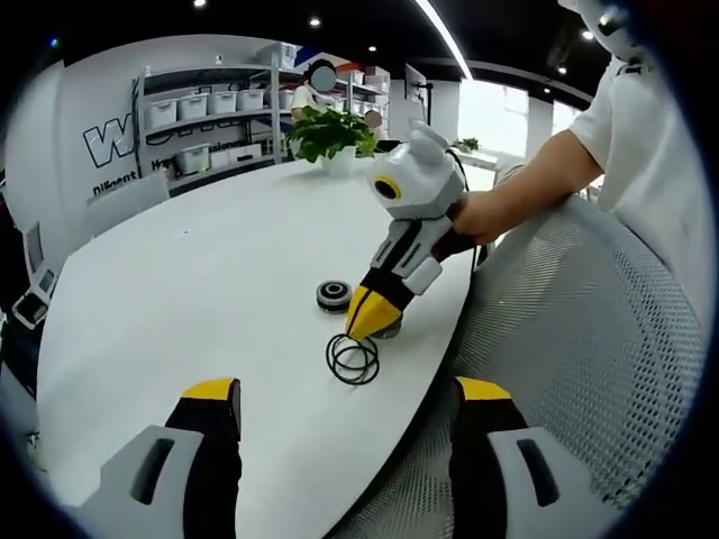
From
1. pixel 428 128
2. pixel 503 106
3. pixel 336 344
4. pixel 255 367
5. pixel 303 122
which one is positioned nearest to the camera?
pixel 428 128

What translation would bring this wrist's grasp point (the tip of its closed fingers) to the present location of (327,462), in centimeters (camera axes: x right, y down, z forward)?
(-2.5, 8.2, 2.0)

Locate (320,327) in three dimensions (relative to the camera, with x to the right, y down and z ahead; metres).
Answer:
(-0.039, 0.058, 0.253)

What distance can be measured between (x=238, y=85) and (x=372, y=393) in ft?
10.955

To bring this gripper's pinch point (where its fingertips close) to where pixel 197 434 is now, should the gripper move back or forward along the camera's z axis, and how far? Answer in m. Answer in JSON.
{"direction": "back", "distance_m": 0.062}

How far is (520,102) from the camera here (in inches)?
126.94

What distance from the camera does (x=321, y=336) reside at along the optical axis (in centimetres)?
24.3

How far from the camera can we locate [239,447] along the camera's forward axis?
0.136 m

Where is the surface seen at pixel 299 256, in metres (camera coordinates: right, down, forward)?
(-0.093, -0.028, 0.379)

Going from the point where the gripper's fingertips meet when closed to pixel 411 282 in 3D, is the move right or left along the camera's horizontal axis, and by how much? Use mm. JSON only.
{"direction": "right", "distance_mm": 42}

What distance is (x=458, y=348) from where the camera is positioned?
0.243 m

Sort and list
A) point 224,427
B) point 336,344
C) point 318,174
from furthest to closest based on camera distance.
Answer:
point 318,174 > point 336,344 > point 224,427

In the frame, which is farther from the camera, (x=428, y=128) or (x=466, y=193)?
(x=466, y=193)

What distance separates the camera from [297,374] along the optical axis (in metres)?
0.203

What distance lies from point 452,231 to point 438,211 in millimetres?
27

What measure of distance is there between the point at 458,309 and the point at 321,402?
7.81 inches

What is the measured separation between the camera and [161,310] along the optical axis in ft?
0.849

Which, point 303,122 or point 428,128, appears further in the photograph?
point 303,122

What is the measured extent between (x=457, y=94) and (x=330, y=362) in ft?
19.622

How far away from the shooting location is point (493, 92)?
3.431 metres

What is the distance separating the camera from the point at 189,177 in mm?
1687

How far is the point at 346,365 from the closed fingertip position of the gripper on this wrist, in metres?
0.102

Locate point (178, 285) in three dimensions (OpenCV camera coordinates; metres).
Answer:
(-0.290, 0.019, 0.308)

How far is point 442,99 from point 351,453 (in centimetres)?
604.5

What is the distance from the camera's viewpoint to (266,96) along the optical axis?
2.067m

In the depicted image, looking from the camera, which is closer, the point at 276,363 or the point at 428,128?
the point at 428,128

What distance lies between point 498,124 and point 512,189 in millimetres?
5626
